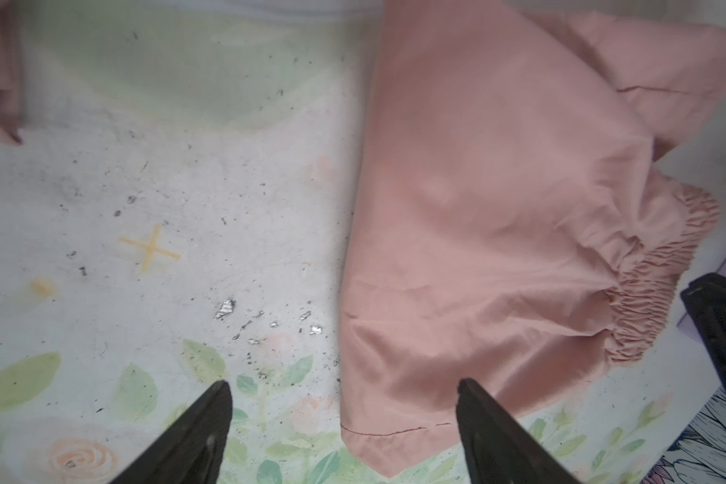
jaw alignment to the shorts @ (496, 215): 89mm to the right and 27mm up
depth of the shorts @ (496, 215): 163mm
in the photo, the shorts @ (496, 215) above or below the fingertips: above
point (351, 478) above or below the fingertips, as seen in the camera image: below
